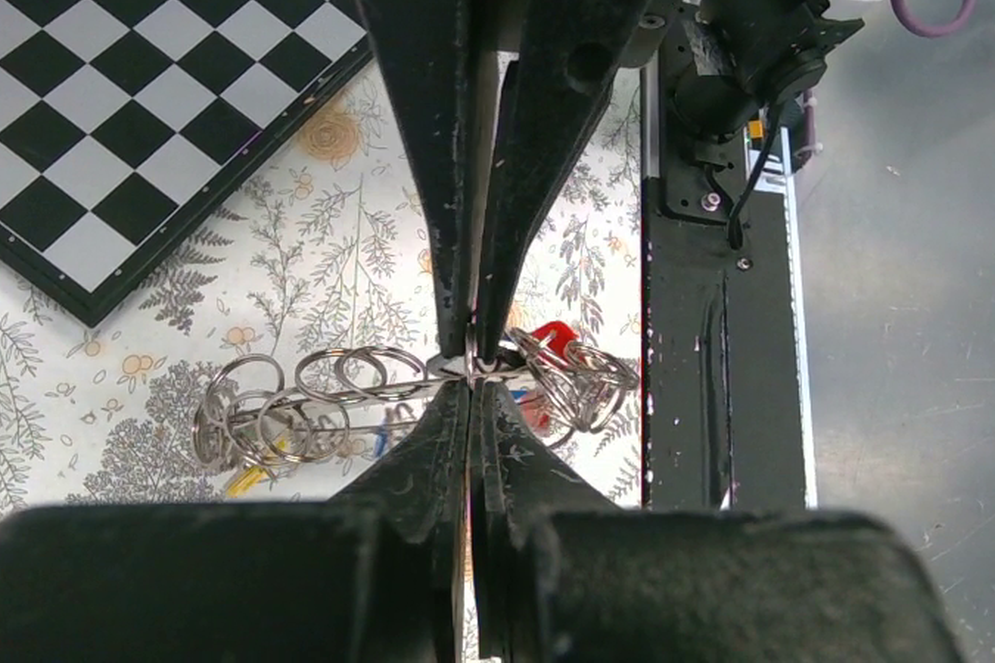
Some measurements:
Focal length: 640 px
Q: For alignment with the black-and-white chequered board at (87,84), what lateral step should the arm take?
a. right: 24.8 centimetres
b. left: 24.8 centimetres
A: b
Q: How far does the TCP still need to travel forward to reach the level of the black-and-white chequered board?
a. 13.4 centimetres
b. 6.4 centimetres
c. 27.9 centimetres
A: c
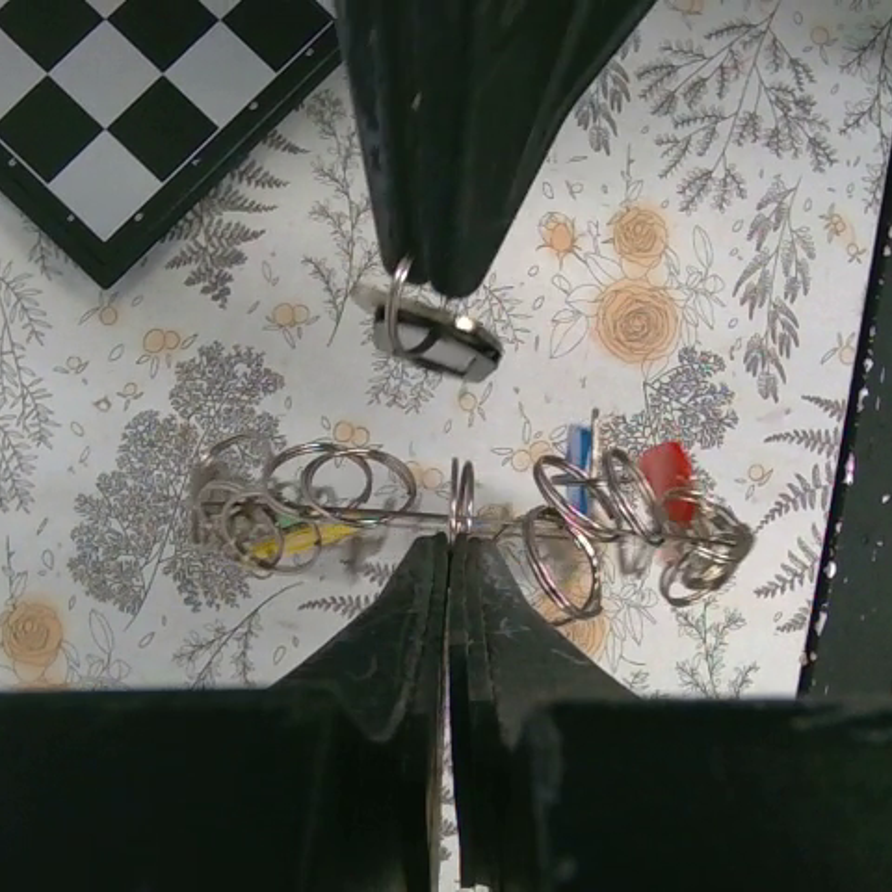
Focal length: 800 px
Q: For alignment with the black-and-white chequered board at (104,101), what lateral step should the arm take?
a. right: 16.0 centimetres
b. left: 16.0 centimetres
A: b
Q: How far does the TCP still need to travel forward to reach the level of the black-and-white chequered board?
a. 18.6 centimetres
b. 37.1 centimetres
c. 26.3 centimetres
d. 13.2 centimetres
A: c
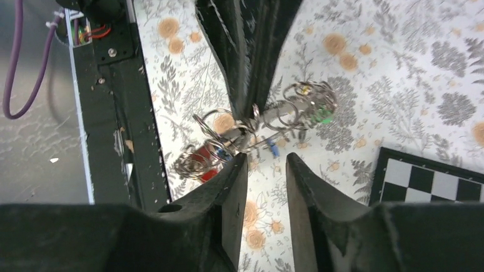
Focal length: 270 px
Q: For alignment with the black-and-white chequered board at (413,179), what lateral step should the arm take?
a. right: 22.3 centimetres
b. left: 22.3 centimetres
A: a
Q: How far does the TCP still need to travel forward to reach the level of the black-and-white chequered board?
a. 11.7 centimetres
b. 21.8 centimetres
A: a
